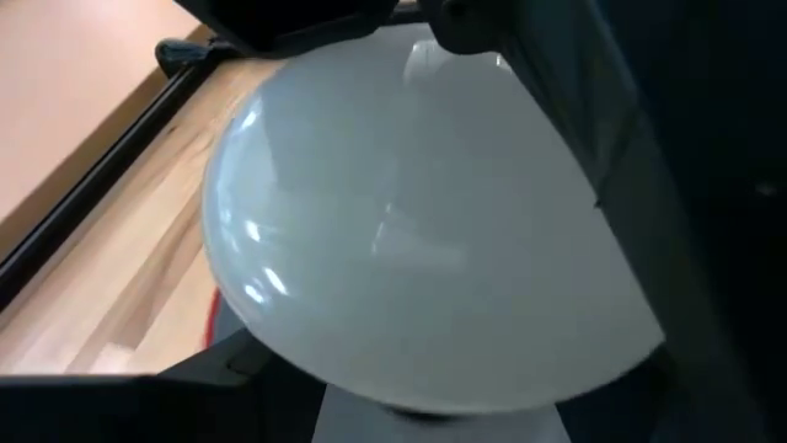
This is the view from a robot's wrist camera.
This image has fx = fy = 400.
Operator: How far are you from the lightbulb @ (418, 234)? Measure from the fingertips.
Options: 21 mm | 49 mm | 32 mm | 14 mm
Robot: 49 mm
